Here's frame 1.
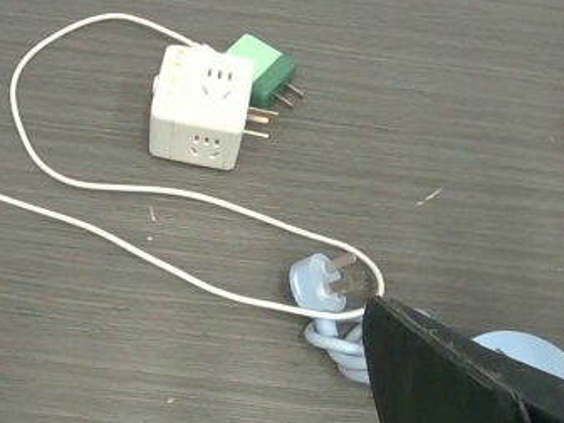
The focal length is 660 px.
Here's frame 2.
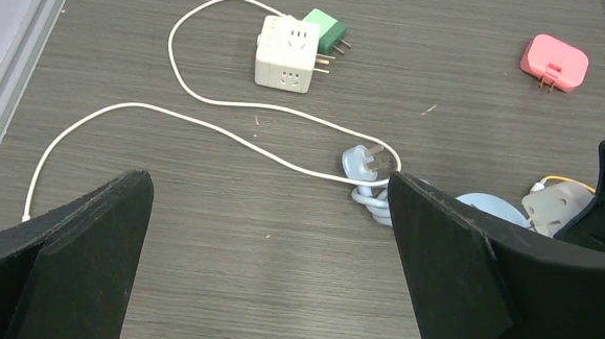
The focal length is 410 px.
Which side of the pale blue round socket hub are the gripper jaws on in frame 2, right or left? left
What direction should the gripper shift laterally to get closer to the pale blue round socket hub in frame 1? right
